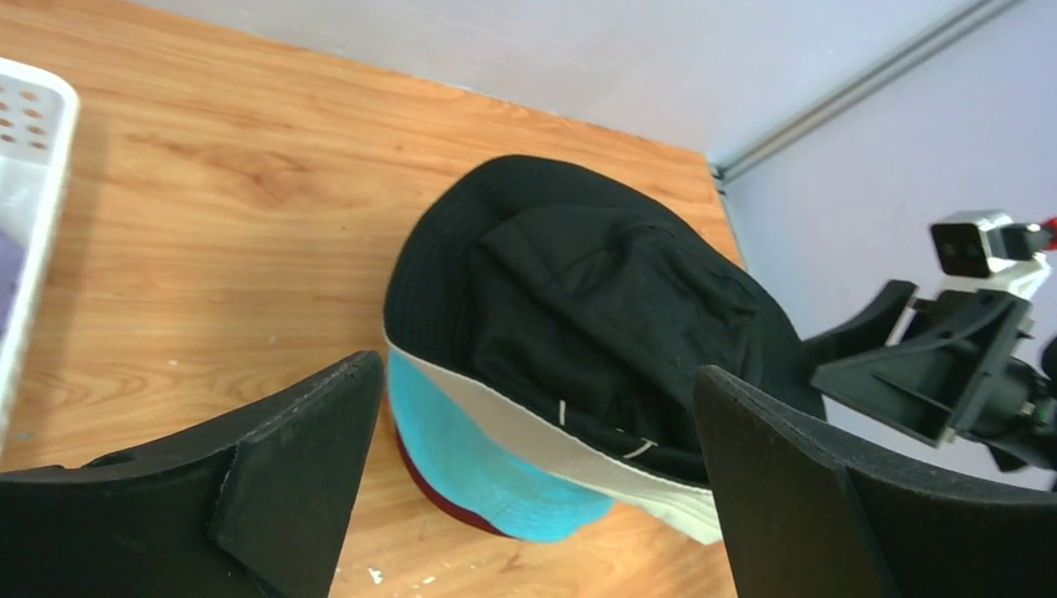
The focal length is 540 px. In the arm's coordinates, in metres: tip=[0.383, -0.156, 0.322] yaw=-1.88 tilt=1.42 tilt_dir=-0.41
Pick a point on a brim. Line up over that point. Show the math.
Brim: pixel (530, 503)
Where the gripper would land: (297, 507)
Offset right in the image: about 0.123 m
Offset up in the image: about 0.002 m
Image right, in the arm's axes = (cos(yaw), sin(yaw)) = (cos(-1.88), sin(-1.88)) = (-0.304, -0.953)
Image up, in the arm's axes = (-sin(yaw), cos(yaw)) = (0.953, -0.304)
Move = offset right * image right + offset up * image up = 0.123 * (-0.304, -0.953) + 0.002 * (0.953, -0.304) = (-0.035, -0.118) m
Target = tip + move = (0.383, -0.156) + (-0.035, -0.118) = (0.348, -0.274) m
Distance to move = sqrt((-0.035)^2 + (-0.118)^2) = 0.123 m
Lined up before the move (within 0.02 m)? 0.123 >= 0.02, so no
